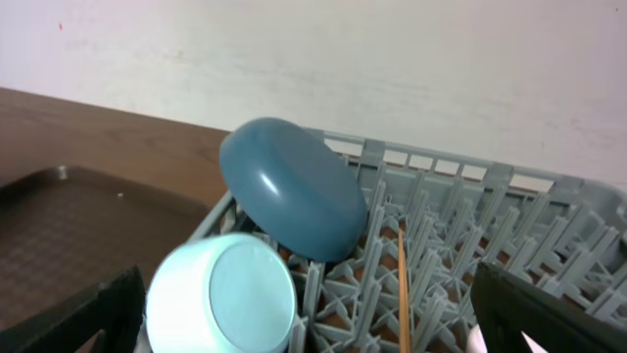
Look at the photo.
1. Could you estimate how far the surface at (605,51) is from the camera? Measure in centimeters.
47.6
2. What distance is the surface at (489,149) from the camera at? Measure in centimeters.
58.2
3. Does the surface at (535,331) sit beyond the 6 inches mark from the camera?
no
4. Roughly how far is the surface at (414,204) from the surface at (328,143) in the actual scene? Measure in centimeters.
16.4
